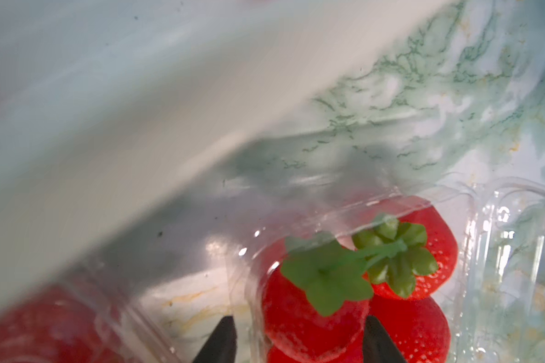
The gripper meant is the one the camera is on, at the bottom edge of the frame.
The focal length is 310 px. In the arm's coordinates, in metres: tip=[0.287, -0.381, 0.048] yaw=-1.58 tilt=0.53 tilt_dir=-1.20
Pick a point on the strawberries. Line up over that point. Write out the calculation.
Strawberries: at (316, 328)
Going straight down, the gripper lands at: (277, 311)
Offset right in the image ≈ 0.010 m
Offset up in the image ≈ -0.003 m
Image right, in the arm's axes = (cos(yaw), sin(yaw)) = (cos(-1.58), sin(-1.58)) = (-0.009, -1.000)
Image up, in the arm's axes = (-sin(yaw), cos(yaw)) = (1.000, -0.009)
Move = offset right * image right + offset up * image up = 0.010 * (-0.009, -1.000) + (-0.003) * (1.000, -0.009) = (-0.003, -0.010) m
Goal = tip + move = (0.287, -0.381) + (-0.003, -0.010) = (0.284, -0.391) m
Length of the move = sqrt((-0.003)^2 + (-0.010)^2) = 0.010 m
Lined up before the move (within 0.02 m)? 0.010 < 0.02, so yes
